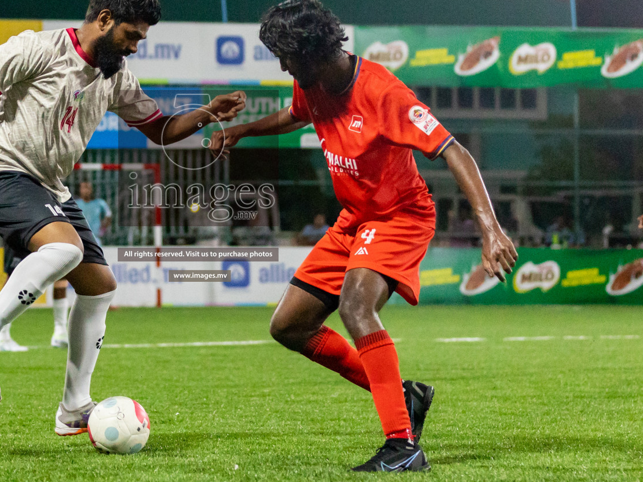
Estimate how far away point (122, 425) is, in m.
4.69
